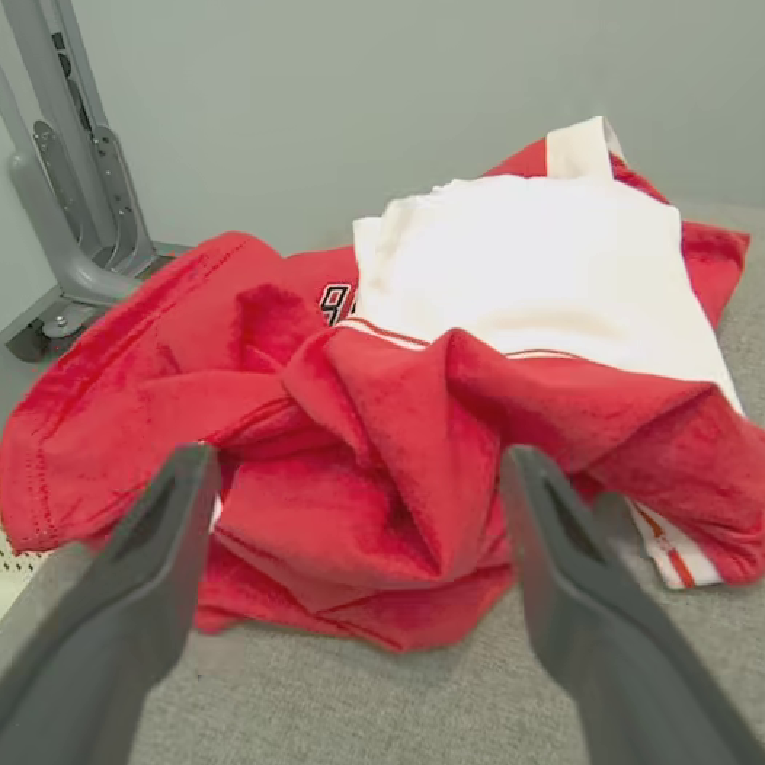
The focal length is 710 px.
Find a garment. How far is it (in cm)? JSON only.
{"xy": [301, 361], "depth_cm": 21.8}
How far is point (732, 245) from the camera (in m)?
0.286
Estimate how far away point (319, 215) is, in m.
0.876
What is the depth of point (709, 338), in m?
0.258
